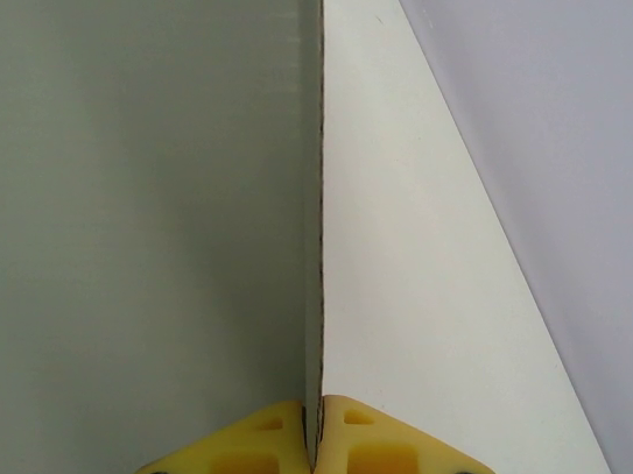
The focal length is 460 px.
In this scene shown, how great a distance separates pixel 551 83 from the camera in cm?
37.8

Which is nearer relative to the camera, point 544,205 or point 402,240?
point 402,240

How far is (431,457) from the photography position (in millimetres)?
67

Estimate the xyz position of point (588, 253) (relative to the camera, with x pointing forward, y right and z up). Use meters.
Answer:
(0.407, 0.242, -0.015)

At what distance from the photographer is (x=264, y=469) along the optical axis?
0.230 feet

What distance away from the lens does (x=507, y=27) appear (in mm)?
387

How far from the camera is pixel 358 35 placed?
14.44 inches

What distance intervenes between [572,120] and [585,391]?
27.4 cm

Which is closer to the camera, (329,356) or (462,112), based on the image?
(329,356)

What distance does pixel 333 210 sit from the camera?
30.3 cm

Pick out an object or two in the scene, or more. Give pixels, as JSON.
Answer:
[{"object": "thin cardboard", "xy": [119, 204]}]

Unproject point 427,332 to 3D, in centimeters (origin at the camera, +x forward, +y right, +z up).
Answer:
(33.3, 8.1, -7.0)

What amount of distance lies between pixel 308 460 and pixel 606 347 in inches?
18.06

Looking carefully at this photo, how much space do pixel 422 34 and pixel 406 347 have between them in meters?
0.293

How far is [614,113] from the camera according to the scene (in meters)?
0.353

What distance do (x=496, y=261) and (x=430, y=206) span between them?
0.314 feet

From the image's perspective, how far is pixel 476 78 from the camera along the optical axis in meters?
0.421

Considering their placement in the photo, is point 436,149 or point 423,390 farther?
point 436,149
